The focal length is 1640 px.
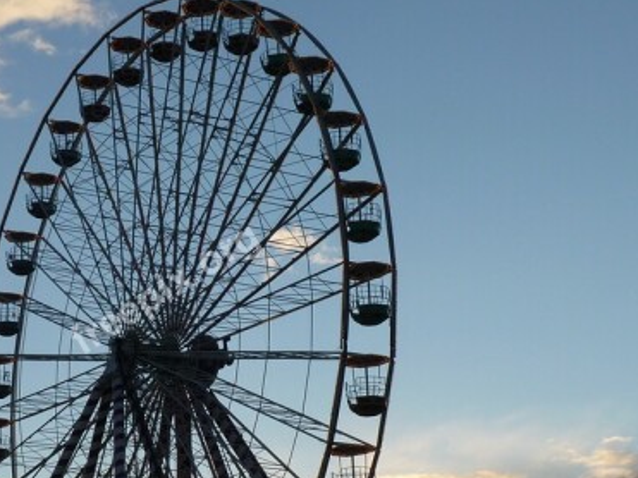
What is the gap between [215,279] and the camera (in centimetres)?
4871

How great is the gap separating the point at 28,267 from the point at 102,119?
224 inches

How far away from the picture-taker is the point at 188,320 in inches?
1910

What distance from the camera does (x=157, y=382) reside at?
158 feet

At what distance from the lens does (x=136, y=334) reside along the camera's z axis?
4873cm

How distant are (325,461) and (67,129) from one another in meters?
18.1

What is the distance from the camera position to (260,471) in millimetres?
45291

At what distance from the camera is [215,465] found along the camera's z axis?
4572 centimetres

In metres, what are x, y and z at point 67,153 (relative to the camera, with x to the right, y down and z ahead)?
(-8.50, -2.89, 55.53)

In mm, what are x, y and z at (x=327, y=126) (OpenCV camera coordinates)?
(232, -3211, 47434)

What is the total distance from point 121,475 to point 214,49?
14244 millimetres

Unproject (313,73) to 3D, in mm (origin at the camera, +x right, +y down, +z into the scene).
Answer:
(-172, -4983, 50004)

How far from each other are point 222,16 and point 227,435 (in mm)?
13990

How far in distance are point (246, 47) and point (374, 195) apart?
7.77m

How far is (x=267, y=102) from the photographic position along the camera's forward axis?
50.8m

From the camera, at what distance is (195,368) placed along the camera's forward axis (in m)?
47.5

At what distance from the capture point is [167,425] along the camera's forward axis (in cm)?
4818
